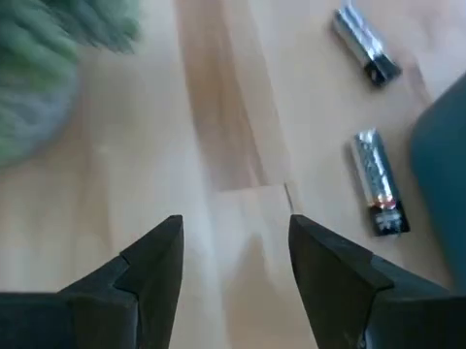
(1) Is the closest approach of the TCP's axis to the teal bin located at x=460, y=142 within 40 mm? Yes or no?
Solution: no
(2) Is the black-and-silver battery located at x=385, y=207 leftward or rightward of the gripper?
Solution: right
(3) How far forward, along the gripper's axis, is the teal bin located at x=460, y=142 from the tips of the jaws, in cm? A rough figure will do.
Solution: 2 cm
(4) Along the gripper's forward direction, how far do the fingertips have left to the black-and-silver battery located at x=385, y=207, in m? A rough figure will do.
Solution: 0.03 m
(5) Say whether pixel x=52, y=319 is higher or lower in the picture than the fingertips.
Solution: lower
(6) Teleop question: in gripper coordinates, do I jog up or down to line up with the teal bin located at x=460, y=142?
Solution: up
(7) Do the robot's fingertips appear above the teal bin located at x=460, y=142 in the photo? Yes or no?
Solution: no
